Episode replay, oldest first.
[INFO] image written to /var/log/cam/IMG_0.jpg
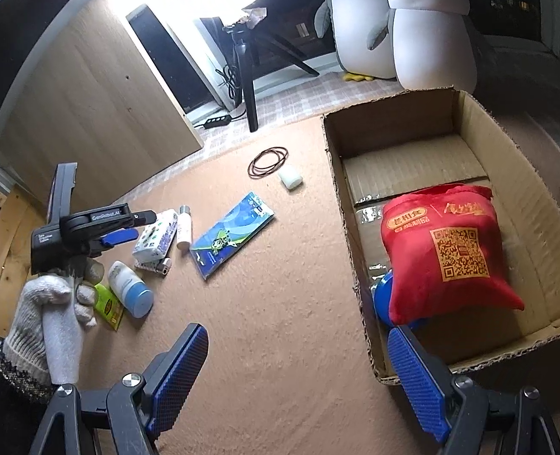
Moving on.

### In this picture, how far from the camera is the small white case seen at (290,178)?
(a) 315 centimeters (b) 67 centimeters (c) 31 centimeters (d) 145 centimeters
c

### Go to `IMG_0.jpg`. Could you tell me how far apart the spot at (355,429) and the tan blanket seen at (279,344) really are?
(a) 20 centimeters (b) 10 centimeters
b

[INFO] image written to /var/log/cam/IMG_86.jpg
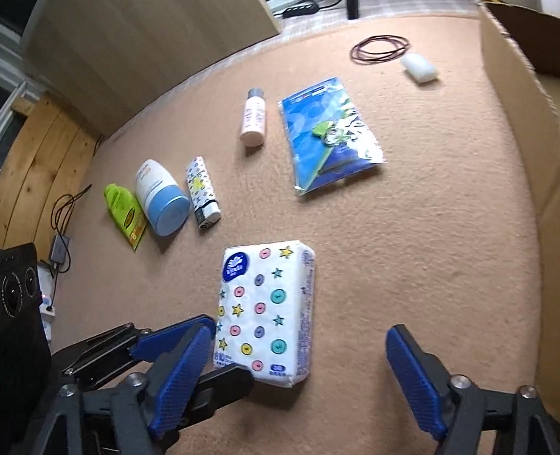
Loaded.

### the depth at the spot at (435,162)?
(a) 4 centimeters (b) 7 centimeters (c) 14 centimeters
c

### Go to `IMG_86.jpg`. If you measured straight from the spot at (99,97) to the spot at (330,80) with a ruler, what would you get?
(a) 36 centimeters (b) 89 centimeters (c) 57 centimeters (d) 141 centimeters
c

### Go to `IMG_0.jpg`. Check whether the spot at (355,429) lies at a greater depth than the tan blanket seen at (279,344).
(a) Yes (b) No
b

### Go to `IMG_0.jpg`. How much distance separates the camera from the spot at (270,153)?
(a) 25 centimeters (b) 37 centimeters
b

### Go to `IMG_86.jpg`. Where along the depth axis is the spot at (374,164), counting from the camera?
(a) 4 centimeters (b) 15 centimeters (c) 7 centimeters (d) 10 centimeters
b

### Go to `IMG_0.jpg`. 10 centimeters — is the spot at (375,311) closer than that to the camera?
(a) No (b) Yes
a

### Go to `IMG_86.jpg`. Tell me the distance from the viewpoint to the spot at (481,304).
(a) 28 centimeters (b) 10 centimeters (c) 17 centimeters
b

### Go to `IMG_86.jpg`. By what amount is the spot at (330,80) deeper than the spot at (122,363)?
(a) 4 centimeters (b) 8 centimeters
b

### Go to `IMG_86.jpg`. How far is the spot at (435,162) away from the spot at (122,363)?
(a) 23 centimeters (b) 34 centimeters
a

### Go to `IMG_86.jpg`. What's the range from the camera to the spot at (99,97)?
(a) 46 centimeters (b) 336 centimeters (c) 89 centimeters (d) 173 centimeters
a

